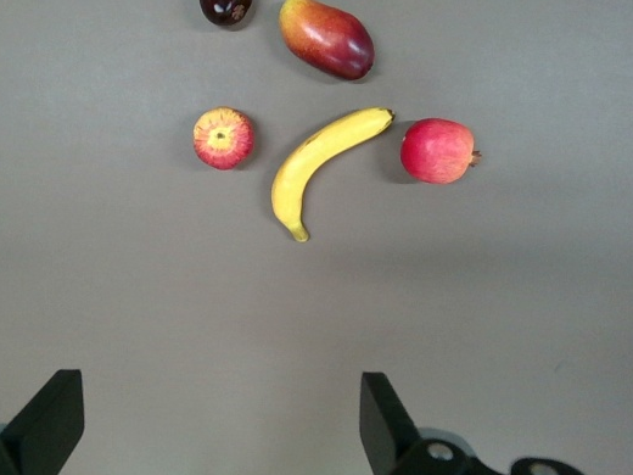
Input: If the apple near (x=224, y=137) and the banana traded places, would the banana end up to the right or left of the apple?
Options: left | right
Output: left
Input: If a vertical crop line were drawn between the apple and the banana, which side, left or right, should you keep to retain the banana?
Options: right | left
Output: right
